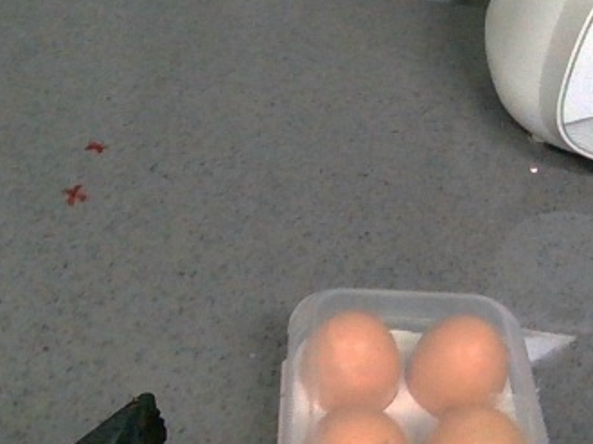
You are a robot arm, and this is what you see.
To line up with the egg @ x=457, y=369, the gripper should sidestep right.
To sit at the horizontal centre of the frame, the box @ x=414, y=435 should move left.
